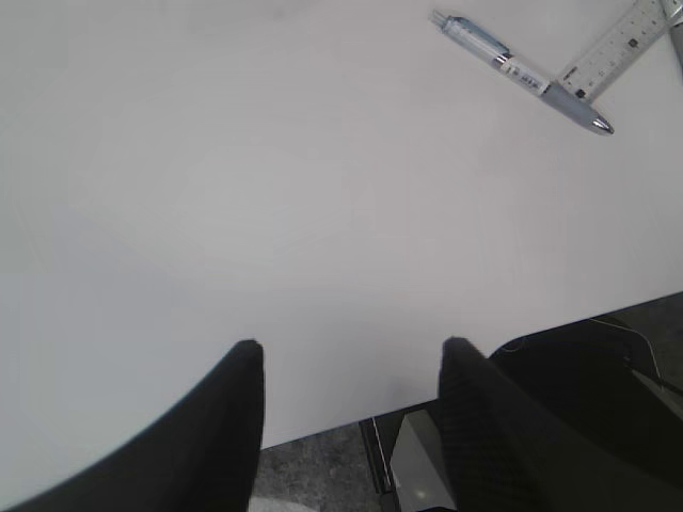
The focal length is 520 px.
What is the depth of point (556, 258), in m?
0.36
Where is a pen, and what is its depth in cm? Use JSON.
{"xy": [459, 29], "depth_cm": 36.4}
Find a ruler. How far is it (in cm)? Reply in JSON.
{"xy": [648, 20], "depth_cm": 36.9}
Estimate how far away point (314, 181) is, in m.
0.36
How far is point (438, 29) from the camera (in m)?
0.37
